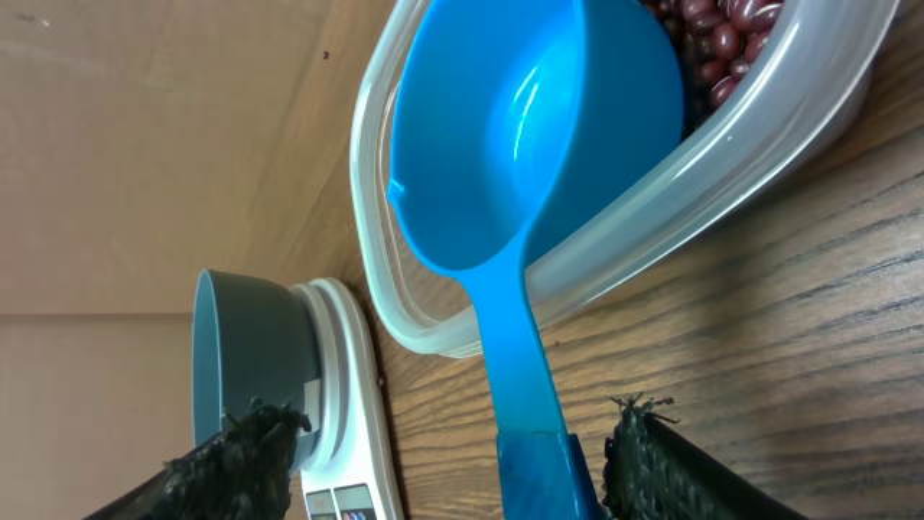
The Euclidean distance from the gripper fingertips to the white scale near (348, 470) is 0.26 m.
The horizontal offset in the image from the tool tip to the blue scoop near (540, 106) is 0.03 m right.
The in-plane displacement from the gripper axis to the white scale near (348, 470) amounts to 0.08 m left and 0.19 m down.
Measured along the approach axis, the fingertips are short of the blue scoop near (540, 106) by 0.09 m.
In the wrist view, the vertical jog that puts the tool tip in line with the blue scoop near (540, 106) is 0.05 m up.
